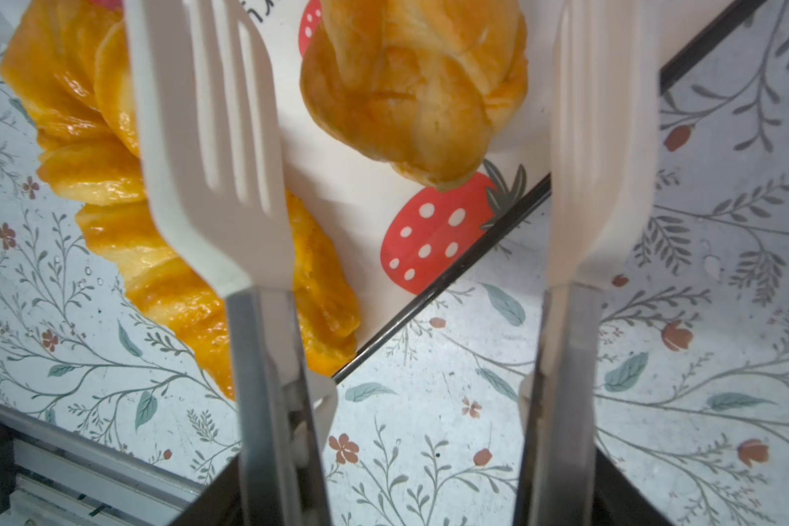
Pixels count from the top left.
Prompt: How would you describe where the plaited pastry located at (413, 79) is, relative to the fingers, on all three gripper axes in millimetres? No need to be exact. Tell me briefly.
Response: Shift 1 mm left, 78 mm up and 67 mm forward.

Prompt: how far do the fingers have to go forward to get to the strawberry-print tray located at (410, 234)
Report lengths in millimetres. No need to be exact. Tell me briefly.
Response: The strawberry-print tray located at (410, 234): 85 mm.

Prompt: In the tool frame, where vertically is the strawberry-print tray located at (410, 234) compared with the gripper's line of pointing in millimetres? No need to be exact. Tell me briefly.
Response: The strawberry-print tray located at (410, 234) is 10 mm up.

